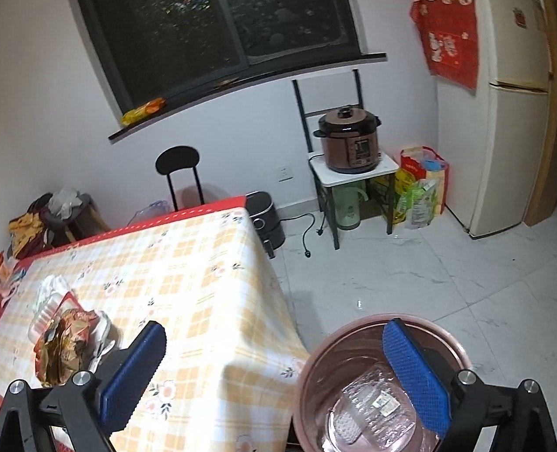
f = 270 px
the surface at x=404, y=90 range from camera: 1.30 m
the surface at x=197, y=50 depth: 1.18 m
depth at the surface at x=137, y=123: 1.24 m
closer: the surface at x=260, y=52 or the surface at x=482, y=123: the surface at x=482, y=123
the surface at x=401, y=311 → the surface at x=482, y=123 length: 0.94 m
